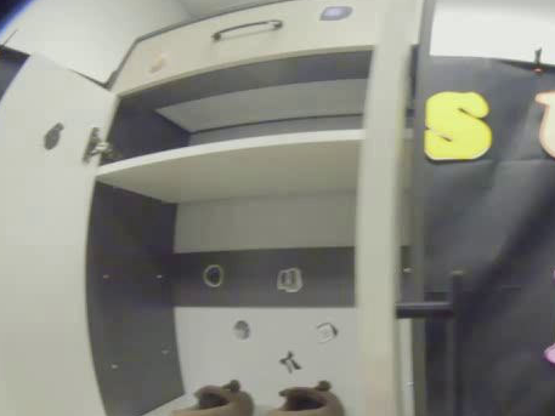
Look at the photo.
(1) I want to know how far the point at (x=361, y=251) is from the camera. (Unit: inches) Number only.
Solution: 6.6
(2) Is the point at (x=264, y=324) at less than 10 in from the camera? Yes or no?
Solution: no
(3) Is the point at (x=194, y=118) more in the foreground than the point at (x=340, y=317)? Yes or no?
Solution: no
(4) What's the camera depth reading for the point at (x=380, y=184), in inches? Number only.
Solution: 6.8
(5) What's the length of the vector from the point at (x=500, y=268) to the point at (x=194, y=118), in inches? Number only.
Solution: 32.9
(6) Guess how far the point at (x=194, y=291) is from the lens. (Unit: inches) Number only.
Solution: 31.7
